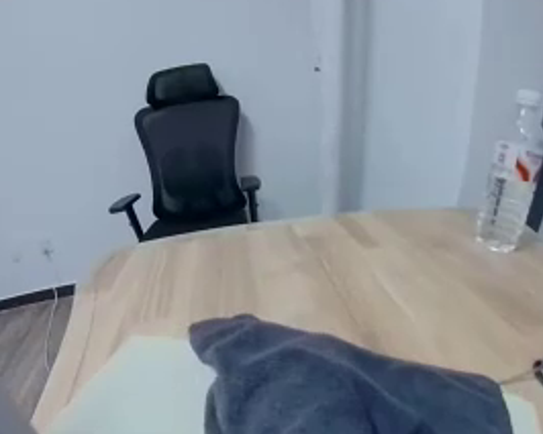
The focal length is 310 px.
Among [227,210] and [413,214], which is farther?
[227,210]

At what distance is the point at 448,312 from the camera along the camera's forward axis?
0.870 ft

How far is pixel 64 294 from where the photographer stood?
6.152ft

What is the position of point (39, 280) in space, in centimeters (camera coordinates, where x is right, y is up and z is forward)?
(-156.1, -31.3, 183.6)

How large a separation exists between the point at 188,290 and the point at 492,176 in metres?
0.43

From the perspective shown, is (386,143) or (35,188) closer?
(386,143)

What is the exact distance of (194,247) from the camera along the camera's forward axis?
0.48 meters

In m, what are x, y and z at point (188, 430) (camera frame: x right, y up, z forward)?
(-0.060, -0.138, 0.170)

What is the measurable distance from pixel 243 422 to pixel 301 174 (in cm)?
172.8

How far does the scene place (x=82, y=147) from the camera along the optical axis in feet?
5.43

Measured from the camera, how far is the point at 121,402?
202 millimetres

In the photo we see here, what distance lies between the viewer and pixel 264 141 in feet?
5.67

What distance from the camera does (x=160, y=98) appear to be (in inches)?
61.42

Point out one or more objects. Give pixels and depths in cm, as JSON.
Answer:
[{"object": "dark blue cloth", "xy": [358, 410], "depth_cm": 9.0}]

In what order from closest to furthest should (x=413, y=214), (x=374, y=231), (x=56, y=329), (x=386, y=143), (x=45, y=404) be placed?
(x=45, y=404)
(x=374, y=231)
(x=413, y=214)
(x=386, y=143)
(x=56, y=329)

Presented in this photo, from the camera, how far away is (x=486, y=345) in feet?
0.71

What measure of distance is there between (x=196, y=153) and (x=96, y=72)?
2.275 ft

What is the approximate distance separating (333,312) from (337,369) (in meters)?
0.18
